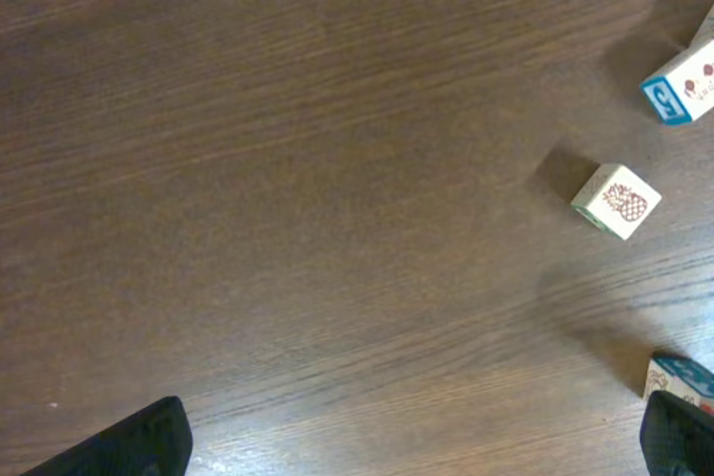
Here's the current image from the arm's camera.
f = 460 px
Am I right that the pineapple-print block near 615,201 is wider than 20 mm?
Yes.
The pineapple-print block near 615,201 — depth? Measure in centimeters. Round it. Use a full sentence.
The camera is separated from the pineapple-print block near 615,201 by 25 cm.
